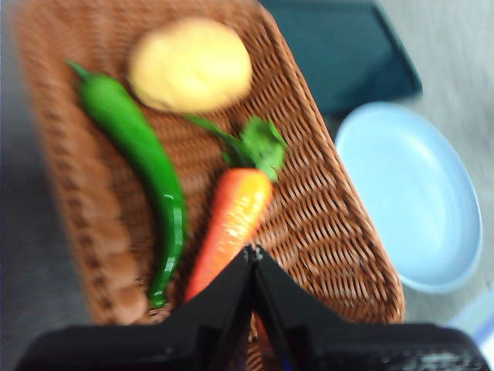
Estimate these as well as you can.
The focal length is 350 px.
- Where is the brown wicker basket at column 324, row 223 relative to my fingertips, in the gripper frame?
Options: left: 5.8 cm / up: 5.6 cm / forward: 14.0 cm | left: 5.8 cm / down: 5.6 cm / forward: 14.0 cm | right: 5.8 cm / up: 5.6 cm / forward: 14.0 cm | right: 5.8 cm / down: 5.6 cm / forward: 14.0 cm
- right: 5.8 cm / down: 5.6 cm / forward: 14.0 cm
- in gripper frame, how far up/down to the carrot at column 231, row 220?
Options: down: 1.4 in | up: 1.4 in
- down: 1.4 in
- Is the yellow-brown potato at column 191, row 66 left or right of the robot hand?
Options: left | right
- left
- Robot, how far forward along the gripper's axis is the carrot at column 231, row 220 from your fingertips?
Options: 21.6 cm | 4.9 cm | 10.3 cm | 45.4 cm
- 10.3 cm
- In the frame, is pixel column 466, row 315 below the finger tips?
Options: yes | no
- yes
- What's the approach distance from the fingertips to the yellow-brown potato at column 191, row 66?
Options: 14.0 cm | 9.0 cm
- 14.0 cm
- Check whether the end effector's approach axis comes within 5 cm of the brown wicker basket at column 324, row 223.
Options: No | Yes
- No
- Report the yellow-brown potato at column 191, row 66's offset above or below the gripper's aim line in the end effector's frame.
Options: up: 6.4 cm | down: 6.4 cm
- up: 6.4 cm
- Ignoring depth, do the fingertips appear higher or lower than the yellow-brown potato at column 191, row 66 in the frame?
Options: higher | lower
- lower
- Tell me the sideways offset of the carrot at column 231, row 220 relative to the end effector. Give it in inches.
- Left: 0.6 in
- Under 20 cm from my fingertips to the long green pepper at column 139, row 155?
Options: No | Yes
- Yes
